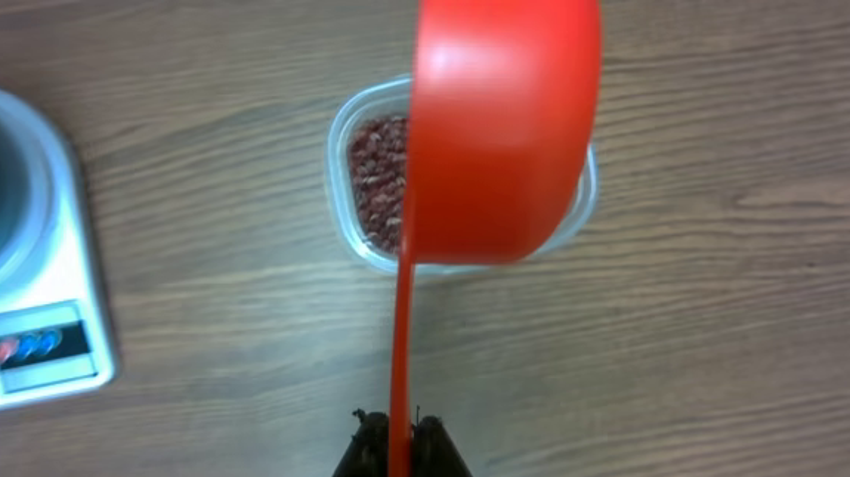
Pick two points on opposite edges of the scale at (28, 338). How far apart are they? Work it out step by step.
Actual size ≈ 20.3 cm
Opposite edges: (30, 107), (30, 402)
Size in the image = 402 - 107 = 295 px
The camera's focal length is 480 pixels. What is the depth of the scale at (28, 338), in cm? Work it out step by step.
Depth = focal length · actual size / size in the image = 480 · 20.3 / 295 = 33.0 cm
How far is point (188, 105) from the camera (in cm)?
35.1
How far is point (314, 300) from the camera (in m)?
0.35
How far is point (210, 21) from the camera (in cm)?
35.2
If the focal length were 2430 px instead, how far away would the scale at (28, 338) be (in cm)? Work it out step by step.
Depth = focal length · actual size / size in the image = 2430 · 20.3 / 295 = 167.2 cm
